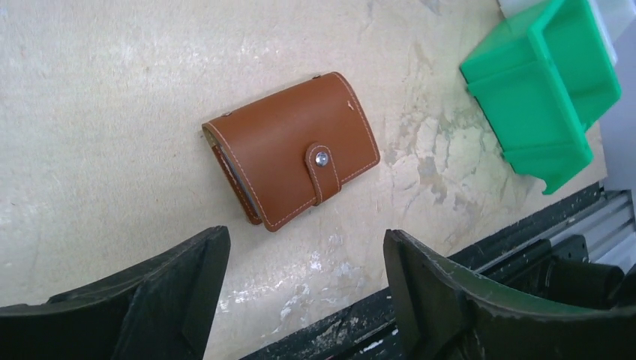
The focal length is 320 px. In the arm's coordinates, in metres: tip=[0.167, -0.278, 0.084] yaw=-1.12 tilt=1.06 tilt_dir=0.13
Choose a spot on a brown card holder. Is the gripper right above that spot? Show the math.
Brown card holder: at (292, 142)
Where the gripper would land: (267, 232)
Error right in the picture ≈ 0.014 m
Error up in the picture ≈ 0.057 m
Picture right, in the arm's axes = (cos(yaw), sin(yaw)) = (cos(-1.12), sin(-1.12)) = (0.436, -0.900)
Picture up, in the arm's axes = (-sin(yaw), cos(yaw)) = (0.900, 0.436)
Move = error right × picture right + error up × picture up = 0.014 × (0.436, -0.900) + 0.057 × (0.900, 0.436) = (0.057, 0.012) m
Goal = tip + move = (0.167, -0.278) + (0.057, 0.012) = (0.224, -0.266) m
Length of the move = √(0.057² + 0.012²) = 0.058 m
Lined up (within 0.02 m)? 0.058 ≥ 0.02, so no
